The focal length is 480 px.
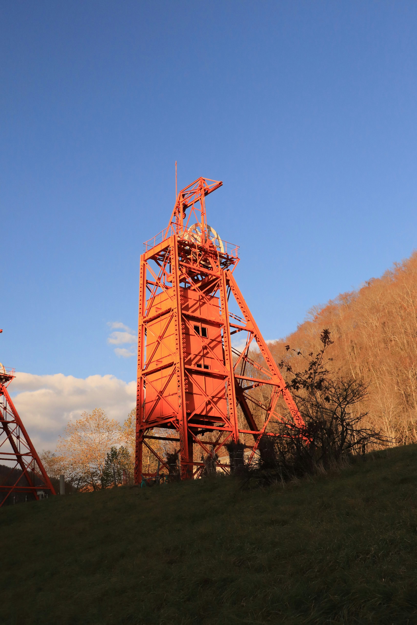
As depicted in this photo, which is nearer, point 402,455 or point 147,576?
point 147,576

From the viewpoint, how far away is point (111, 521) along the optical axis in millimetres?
14148

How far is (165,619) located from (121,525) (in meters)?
7.29

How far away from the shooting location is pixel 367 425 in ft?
102

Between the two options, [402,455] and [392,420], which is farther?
[392,420]

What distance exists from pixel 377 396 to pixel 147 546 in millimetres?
25895

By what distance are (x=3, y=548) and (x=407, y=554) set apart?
13126 millimetres

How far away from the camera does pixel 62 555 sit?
38.9 feet

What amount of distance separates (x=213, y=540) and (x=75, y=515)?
347 inches

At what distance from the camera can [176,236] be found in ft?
89.8

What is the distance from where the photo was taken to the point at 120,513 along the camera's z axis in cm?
1482

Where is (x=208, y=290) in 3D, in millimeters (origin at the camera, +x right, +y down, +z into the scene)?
(-3, -1392, 29672)

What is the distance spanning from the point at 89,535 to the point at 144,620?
728cm

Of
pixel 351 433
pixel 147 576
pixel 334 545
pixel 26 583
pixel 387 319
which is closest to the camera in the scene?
pixel 334 545

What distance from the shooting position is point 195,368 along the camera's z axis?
24.3 metres

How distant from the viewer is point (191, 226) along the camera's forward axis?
3031 centimetres

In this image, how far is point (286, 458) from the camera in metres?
13.5

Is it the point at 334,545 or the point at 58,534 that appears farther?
the point at 58,534

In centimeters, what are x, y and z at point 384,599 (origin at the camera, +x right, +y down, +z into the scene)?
(184, 301, 500)

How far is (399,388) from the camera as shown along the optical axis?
34.6 metres

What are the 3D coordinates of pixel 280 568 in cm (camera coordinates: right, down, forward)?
(99, 350, 650)

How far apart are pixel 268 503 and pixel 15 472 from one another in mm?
33877

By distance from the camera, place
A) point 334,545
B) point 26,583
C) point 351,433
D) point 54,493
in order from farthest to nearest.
point 54,493 > point 351,433 > point 26,583 > point 334,545
